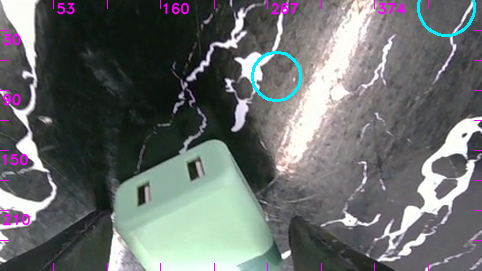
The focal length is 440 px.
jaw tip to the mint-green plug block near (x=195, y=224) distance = 2 cm
